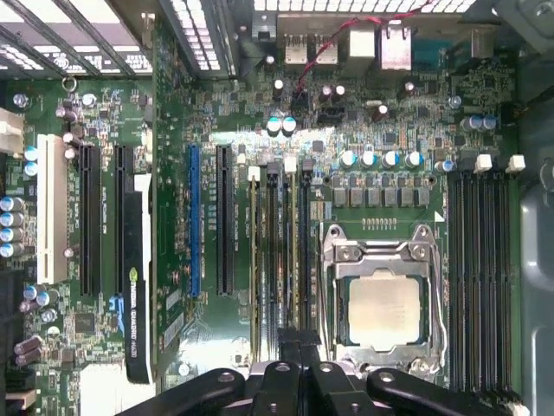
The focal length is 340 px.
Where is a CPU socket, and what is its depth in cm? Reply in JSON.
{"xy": [385, 321], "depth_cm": 20.6}
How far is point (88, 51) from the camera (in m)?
0.181
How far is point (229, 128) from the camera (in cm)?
21.3
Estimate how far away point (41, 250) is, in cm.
19.4
